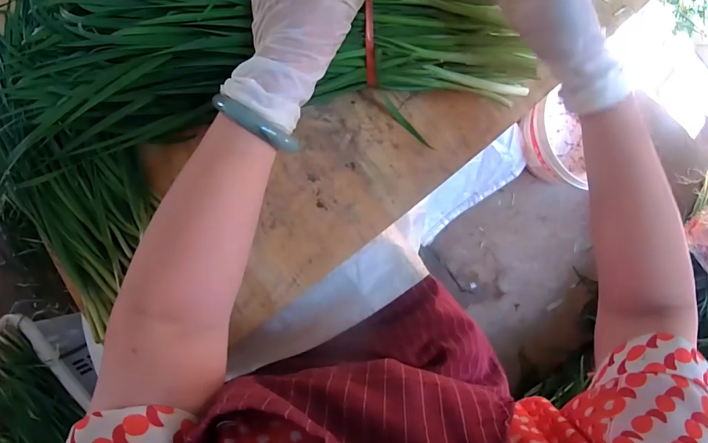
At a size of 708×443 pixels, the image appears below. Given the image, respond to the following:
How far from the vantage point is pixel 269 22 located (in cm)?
25.4

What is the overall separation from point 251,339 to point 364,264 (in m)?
0.128

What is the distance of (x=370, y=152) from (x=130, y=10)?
0.868 feet

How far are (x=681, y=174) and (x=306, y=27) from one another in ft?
3.384

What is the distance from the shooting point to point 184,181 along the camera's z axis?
24.5cm

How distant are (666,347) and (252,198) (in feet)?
0.945

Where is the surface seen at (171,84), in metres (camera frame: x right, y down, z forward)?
(-0.156, -0.112, 0.316)

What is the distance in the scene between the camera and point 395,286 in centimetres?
38.0

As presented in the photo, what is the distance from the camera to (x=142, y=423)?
17.9 centimetres

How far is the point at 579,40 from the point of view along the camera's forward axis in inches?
7.78

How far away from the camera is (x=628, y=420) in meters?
0.180

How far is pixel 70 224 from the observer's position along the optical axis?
1.049ft

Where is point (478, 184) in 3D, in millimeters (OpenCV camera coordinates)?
(243, -70, 793)

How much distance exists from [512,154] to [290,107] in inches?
23.04

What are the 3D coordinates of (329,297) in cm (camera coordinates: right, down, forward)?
(-2.2, 7.0, 37.5)

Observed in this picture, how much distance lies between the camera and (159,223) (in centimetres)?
24.3

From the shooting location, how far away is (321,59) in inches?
10.06
